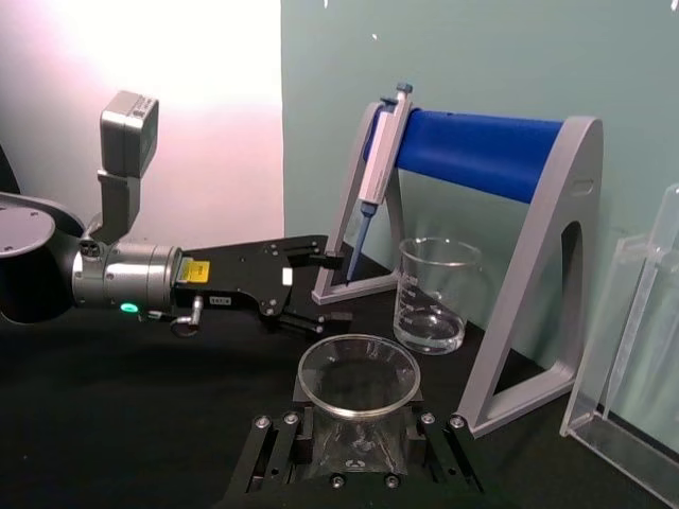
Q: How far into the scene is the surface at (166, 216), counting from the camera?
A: 102 cm
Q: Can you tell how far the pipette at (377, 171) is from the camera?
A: 48 cm
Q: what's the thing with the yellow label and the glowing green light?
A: It's a robot arm with a black gripper on its end.
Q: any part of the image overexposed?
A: Yes, the wall at upper left
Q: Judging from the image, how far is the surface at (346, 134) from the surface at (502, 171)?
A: 47 cm
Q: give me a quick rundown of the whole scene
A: A lab setup on a black surface, with a robot arm and its black gripper reaching in from the left. A pipette hangs on a grey and blue stand, with a glass beaker holding some clear liquid near it. Another glass beaker is held by the gripper at the bottom of the view, and a clear plastic rack or holder stands at the right edge.
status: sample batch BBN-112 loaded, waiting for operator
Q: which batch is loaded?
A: BBN-112
